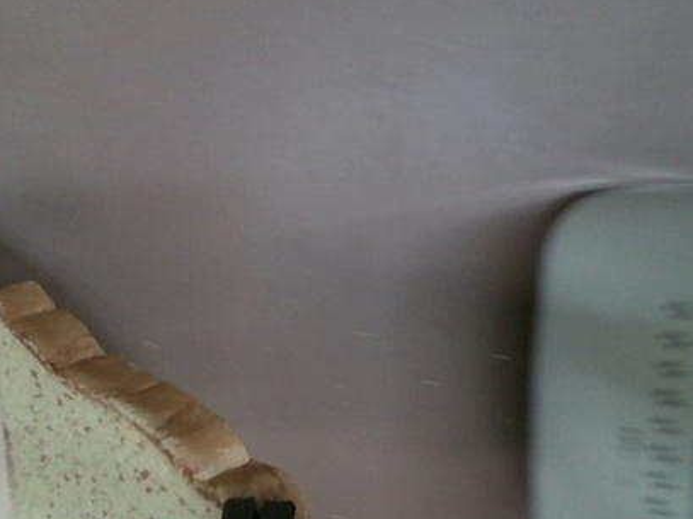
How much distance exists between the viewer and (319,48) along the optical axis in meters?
0.387

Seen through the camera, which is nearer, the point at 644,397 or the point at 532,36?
the point at 644,397

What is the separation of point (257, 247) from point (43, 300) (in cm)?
19.7

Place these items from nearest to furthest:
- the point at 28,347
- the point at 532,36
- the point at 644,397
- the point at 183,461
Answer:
the point at 183,461
the point at 28,347
the point at 644,397
the point at 532,36

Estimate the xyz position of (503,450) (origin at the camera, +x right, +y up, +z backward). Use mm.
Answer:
(105, -129, -446)

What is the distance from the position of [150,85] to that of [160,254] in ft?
0.316

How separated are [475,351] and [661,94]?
19.9cm

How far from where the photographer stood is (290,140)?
0.391 m

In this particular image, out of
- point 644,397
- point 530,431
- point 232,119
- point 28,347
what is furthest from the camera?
point 530,431

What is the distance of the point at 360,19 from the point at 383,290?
0.161 m

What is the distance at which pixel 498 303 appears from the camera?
1.413ft

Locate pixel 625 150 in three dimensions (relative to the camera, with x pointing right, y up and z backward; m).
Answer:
(0.176, 0.069, -0.433)

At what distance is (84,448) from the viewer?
18.1cm

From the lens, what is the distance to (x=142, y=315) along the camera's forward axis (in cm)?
38.9

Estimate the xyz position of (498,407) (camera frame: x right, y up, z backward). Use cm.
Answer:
(10.0, -9.9, -44.1)

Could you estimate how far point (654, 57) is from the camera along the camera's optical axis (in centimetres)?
42.8

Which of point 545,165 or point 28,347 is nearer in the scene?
point 28,347

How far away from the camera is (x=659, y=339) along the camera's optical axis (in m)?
0.302

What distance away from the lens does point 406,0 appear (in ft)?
1.291

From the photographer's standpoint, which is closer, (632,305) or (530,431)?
(632,305)

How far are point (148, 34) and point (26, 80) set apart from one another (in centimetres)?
7.3

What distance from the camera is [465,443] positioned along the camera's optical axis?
1.445 feet

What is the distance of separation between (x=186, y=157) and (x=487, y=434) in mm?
265
